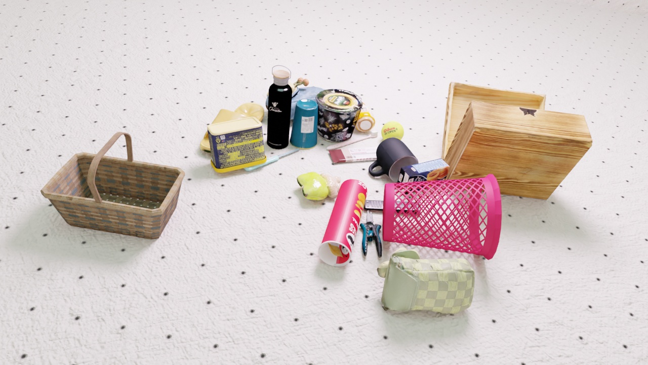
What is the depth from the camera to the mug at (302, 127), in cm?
127.5
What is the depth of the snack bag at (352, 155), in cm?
127.9
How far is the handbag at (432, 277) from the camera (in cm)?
90.5
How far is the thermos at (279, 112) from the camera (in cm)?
122.1
